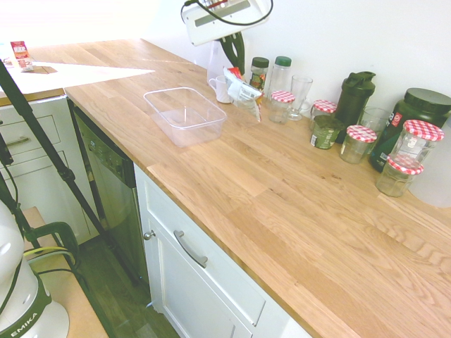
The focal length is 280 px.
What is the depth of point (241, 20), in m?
0.60
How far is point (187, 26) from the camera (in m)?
0.66
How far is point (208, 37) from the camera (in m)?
0.66
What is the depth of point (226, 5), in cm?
60.2
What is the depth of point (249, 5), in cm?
58.3
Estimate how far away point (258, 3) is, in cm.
57.1
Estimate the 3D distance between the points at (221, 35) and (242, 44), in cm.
5.3
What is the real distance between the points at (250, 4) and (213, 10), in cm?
8.6
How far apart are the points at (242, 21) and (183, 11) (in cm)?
15.1
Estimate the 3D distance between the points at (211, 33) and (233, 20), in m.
0.06
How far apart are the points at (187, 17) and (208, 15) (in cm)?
5.3
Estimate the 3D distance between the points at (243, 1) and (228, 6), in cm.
3.5
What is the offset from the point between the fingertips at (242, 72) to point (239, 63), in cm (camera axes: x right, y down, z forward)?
-1.0, -1.6, -2.4
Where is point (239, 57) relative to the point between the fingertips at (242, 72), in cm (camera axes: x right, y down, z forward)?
-0.9, -2.6, -3.3
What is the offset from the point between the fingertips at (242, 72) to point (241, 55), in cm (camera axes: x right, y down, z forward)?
-0.6, -2.9, -3.6
